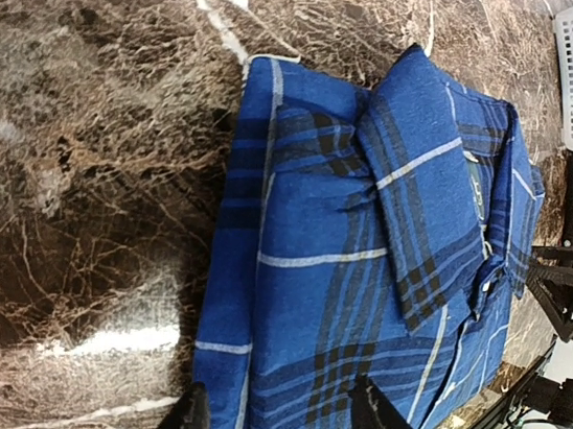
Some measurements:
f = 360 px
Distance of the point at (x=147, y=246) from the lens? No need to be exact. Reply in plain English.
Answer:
Depth: 5 inches.
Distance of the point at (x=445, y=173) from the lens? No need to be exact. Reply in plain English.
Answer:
Depth: 6 inches.
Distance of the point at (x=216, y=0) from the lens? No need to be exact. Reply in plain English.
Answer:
Depth: 5 inches.
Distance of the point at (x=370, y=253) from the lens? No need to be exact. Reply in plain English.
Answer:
Depth: 5 inches.
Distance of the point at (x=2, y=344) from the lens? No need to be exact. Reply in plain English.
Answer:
Depth: 4 inches.
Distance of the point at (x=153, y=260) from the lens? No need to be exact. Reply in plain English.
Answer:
Depth: 5 inches.
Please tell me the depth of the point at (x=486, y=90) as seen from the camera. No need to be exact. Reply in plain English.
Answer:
Its depth is about 10 inches.
